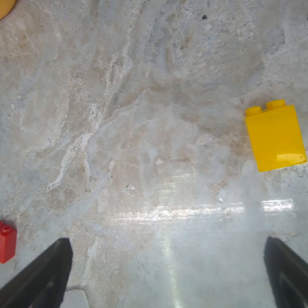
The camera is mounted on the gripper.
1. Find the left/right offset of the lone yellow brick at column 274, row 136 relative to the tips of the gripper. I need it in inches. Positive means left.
-3.0
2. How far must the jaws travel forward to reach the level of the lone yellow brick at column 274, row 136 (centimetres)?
6.3
